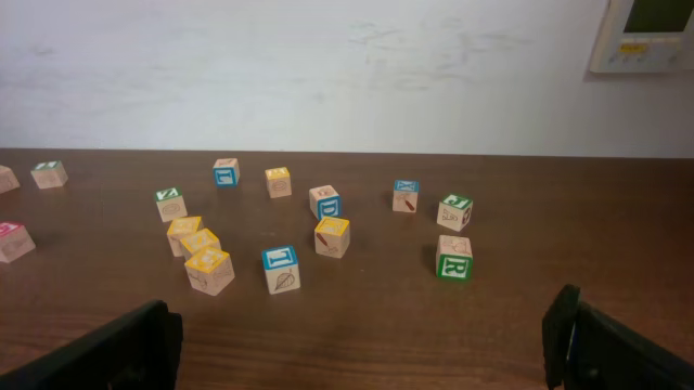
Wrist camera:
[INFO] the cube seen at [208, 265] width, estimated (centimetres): 4.8
